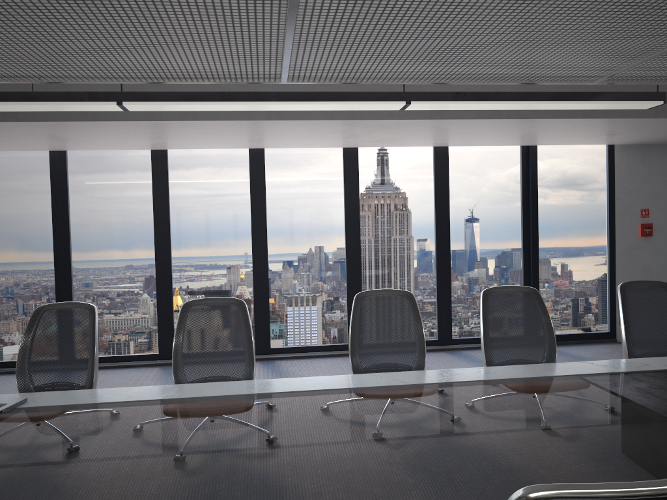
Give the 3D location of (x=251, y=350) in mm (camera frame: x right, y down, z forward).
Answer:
(-488, 601, 3447)

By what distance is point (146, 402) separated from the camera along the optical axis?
2.82 meters

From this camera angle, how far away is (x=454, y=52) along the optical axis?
8.14 feet

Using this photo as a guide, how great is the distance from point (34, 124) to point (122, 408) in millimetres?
3298

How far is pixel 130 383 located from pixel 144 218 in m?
1.95

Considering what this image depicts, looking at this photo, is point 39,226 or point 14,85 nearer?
point 14,85

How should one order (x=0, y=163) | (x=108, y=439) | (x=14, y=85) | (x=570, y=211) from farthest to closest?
1. (x=570, y=211)
2. (x=0, y=163)
3. (x=14, y=85)
4. (x=108, y=439)

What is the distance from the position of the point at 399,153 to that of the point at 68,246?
413 cm

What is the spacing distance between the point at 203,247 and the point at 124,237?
0.93m

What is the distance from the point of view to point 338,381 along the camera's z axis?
311 cm

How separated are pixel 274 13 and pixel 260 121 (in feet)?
10.4

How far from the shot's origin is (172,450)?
2187 millimetres

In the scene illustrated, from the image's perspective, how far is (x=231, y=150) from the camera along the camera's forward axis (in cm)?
697

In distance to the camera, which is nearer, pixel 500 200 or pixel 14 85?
pixel 14 85

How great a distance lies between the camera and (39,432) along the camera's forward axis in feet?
7.98

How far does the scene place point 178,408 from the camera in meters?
2.71

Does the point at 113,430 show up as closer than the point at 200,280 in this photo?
Yes

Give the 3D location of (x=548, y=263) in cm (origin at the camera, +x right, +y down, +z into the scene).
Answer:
(277, 17, 743)

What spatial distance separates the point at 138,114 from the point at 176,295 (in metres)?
2.64

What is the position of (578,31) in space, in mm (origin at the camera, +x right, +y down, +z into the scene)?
(954, -853, 2254)

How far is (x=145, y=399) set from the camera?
287cm

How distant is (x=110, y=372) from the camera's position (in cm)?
663

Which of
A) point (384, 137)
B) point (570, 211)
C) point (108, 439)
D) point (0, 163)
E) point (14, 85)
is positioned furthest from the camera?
point (570, 211)
